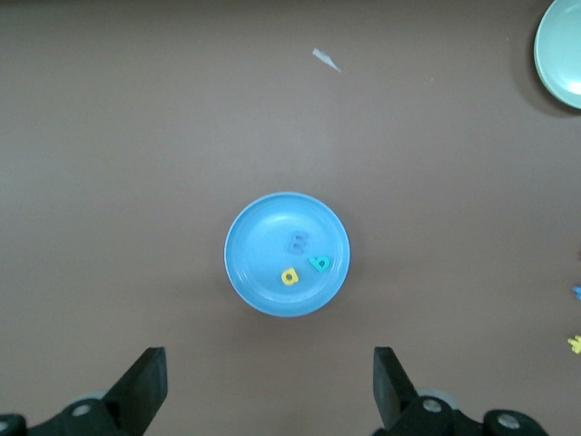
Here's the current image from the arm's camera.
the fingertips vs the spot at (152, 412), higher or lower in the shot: higher
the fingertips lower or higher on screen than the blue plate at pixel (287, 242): lower
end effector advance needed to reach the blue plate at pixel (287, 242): 408 mm
